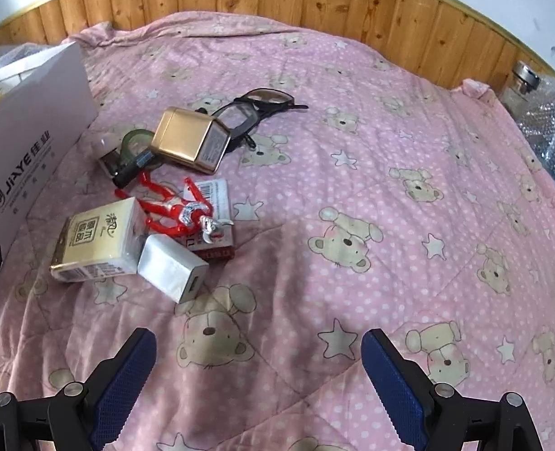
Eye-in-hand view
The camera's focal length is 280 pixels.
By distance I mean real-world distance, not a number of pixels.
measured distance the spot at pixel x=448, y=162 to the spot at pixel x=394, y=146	86 millimetres
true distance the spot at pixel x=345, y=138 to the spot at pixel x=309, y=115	58 millimetres
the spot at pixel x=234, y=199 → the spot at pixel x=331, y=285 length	108 millimetres
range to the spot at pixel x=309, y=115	337 millimetres
